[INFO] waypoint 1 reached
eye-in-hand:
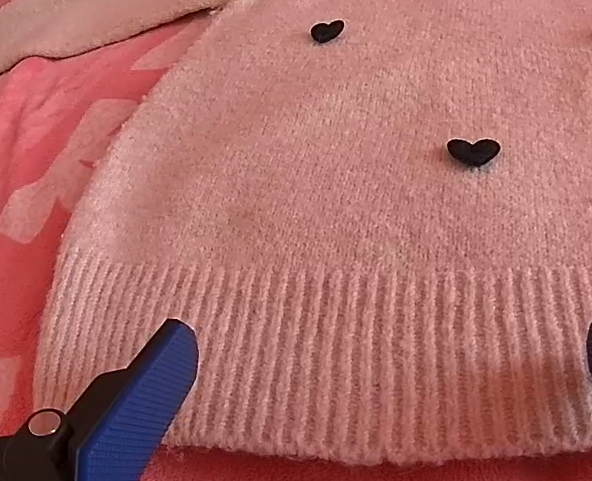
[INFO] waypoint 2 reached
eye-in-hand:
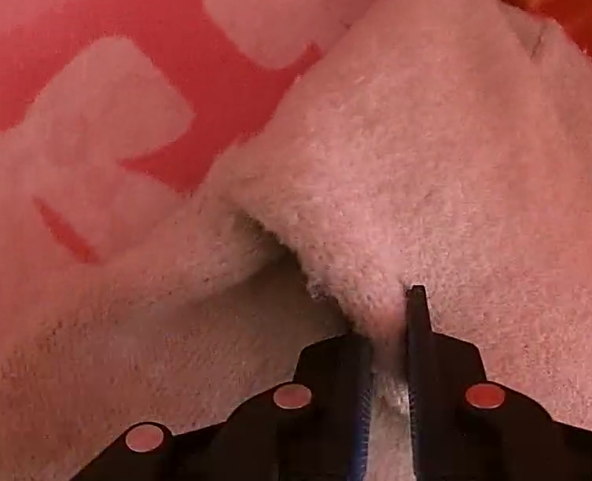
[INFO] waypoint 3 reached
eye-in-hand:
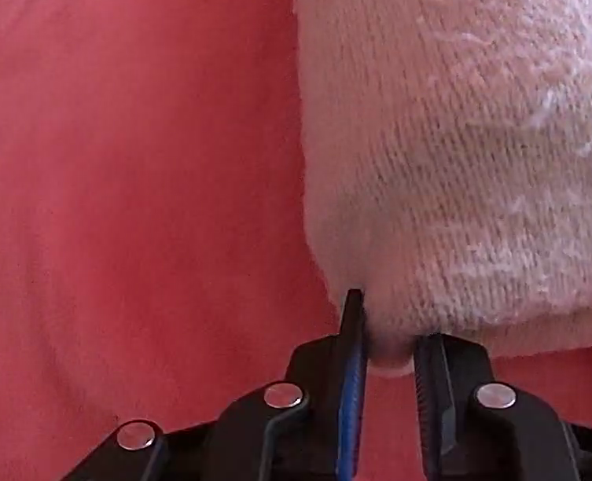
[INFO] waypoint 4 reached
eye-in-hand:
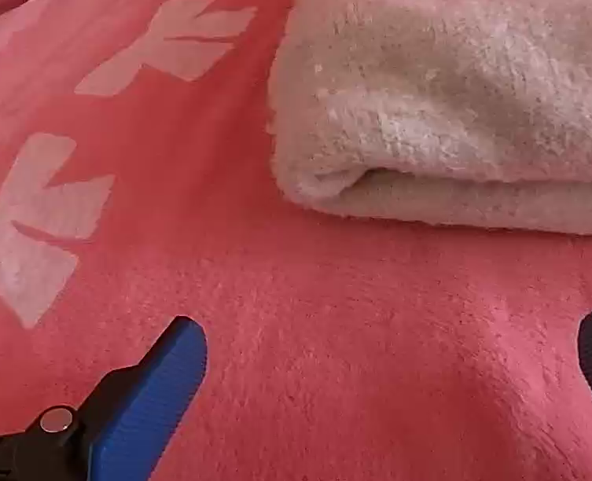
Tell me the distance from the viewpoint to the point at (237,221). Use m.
0.168 m
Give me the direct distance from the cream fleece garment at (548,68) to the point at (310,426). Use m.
0.115 m
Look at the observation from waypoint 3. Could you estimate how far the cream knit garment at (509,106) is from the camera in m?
0.097 m
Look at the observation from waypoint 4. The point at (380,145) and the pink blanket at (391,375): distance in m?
0.062 m
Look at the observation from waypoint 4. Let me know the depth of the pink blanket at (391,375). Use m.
0.125 m
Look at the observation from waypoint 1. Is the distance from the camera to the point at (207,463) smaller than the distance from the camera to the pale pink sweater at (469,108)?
yep
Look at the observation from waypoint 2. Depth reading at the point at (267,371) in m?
0.113 m
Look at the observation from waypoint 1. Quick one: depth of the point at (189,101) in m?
0.234 m
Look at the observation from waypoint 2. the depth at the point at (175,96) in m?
0.151 m
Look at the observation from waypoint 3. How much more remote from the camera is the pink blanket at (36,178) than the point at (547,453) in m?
0.126 m
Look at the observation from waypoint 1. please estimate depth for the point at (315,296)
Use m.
0.148 m
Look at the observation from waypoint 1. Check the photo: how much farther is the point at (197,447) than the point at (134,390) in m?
0.044 m
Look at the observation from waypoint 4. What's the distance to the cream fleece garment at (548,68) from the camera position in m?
0.111 m
